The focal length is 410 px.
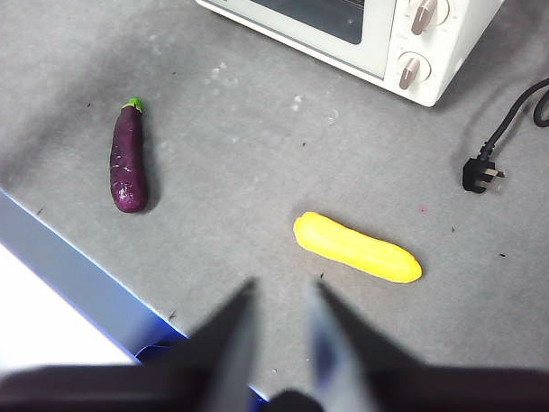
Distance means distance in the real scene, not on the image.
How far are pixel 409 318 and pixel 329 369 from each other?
0.335m

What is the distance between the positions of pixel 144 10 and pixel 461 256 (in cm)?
55.7

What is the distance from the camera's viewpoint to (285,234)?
1.472 ft

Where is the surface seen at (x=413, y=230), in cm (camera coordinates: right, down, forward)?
(14.9, 2.6, 43.3)

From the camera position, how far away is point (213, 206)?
47.3 centimetres

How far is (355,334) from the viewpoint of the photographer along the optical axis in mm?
91

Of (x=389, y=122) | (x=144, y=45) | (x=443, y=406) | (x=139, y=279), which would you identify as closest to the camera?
(x=443, y=406)

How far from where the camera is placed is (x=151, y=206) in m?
0.482

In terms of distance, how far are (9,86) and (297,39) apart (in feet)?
1.359

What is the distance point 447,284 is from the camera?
40.6 cm

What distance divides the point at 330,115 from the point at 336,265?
192mm

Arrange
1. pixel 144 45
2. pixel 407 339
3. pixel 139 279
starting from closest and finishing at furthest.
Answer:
pixel 407 339
pixel 139 279
pixel 144 45

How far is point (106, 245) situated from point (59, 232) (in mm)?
62

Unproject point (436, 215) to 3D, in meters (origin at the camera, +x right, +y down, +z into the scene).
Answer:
(0.175, 0.011, 0.436)

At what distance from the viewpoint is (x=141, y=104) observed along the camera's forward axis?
54.6 cm

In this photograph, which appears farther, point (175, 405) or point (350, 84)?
point (350, 84)

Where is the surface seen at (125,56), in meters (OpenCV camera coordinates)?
(-0.210, -0.212, 0.585)

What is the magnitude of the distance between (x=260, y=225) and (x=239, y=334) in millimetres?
366

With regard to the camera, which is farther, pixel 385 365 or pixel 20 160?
pixel 20 160

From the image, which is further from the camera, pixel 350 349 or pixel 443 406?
pixel 350 349

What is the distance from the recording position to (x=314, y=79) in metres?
0.530

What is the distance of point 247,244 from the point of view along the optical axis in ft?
1.473

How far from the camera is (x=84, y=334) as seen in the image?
1.410ft
